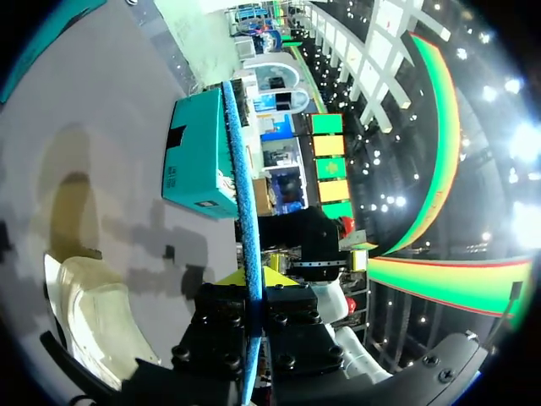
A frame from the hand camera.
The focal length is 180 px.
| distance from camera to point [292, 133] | 720 cm |
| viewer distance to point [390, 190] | 507 cm |
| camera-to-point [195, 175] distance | 36 cm |
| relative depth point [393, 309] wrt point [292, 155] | -333 cm |
